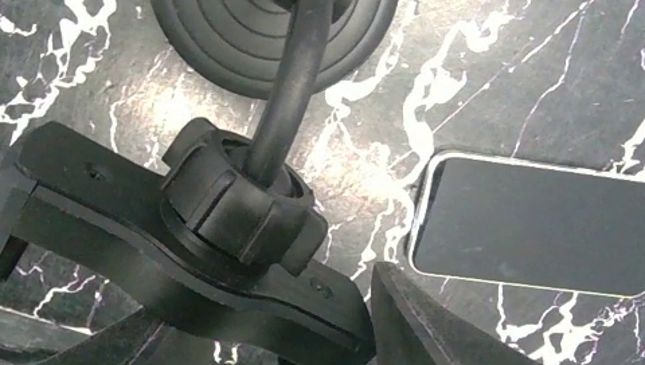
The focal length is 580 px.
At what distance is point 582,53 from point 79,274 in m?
0.28

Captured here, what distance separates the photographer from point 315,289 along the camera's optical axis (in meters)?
0.13

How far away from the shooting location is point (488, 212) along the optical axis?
322 millimetres

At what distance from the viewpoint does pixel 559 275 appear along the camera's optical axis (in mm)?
343

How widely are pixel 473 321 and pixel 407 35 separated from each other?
174mm

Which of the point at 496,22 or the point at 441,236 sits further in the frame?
the point at 441,236

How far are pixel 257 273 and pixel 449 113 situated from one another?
208mm

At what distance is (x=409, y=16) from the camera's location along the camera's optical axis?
280 millimetres

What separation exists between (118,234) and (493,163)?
0.25 meters

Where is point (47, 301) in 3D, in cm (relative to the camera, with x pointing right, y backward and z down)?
(-15.0, -30.9, 6.5)

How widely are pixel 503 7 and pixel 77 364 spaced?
26.1 centimetres

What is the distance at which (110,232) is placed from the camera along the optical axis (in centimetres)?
9.6

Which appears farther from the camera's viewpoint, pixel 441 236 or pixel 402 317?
pixel 441 236

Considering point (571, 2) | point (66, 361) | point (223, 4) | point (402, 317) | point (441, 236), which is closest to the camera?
point (66, 361)

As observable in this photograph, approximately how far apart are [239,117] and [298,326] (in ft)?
0.61

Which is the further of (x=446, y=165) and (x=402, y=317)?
(x=446, y=165)

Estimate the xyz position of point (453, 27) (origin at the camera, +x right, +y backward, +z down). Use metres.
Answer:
(0.063, -0.284, -0.075)

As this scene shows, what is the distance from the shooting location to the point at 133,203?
105 mm

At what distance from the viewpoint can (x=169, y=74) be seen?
275mm

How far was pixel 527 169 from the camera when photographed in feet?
1.04

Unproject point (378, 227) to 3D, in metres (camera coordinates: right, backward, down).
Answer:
(0.030, -0.317, 0.025)

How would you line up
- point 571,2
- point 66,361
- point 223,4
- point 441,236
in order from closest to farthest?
point 66,361, point 223,4, point 571,2, point 441,236

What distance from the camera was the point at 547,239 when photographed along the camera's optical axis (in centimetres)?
33.3
